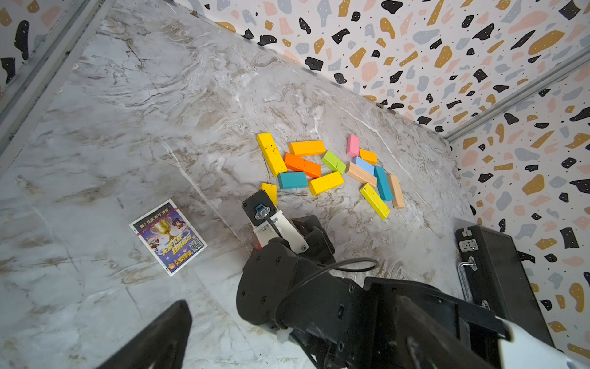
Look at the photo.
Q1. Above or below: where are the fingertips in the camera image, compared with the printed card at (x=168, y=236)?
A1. below

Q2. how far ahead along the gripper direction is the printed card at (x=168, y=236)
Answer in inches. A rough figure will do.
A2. 7 in

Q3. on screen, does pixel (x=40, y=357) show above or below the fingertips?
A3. below

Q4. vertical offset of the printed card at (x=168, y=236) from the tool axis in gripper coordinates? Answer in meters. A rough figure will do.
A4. 0.10 m down

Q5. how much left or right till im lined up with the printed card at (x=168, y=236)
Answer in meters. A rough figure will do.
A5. 0.18 m to the left

